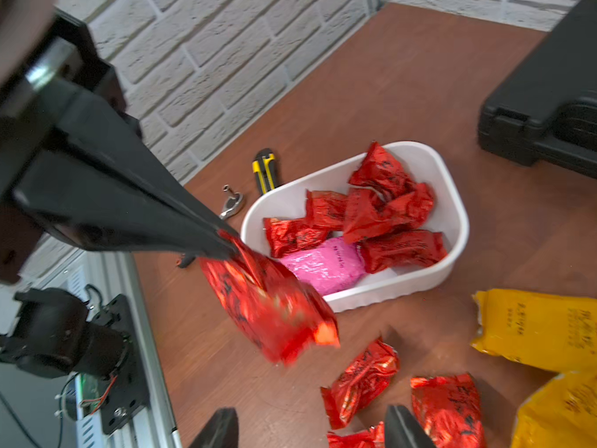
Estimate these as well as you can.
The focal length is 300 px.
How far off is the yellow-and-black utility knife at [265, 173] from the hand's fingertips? 45.0 cm
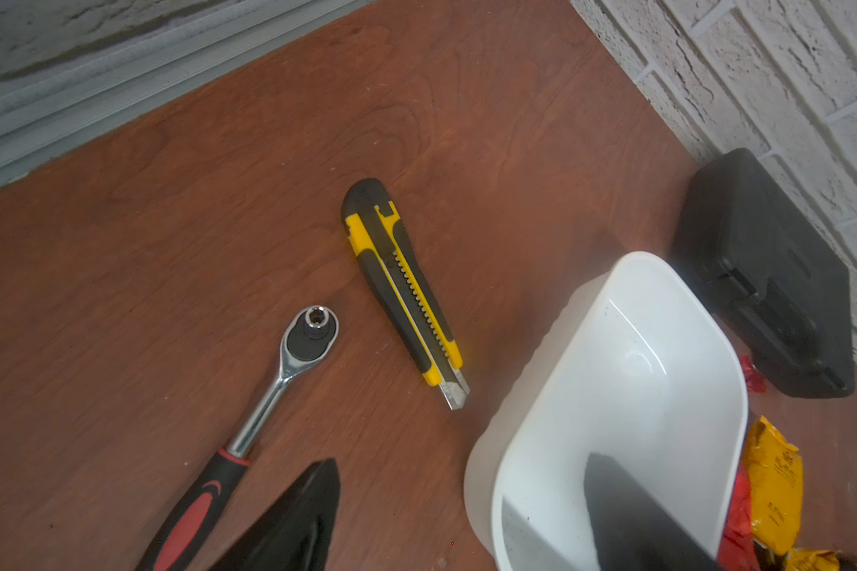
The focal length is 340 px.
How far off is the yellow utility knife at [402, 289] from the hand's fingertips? 15.4 cm
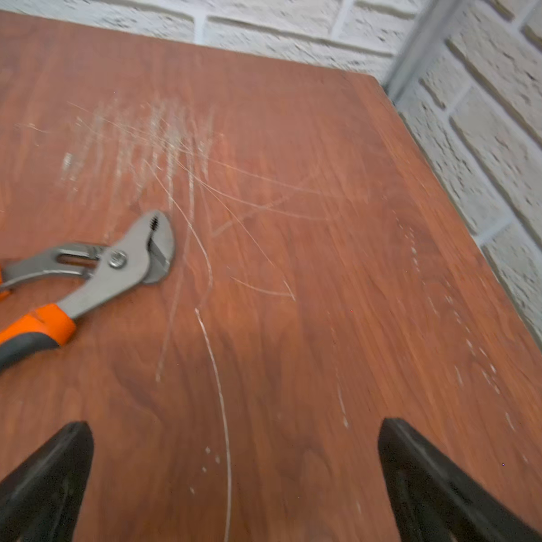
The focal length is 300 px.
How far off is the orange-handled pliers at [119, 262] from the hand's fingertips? 11.0 cm
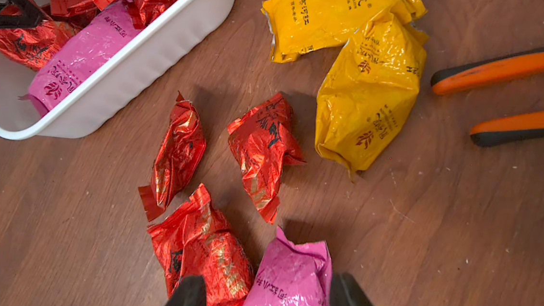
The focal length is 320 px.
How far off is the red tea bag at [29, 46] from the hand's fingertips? 32.3 cm
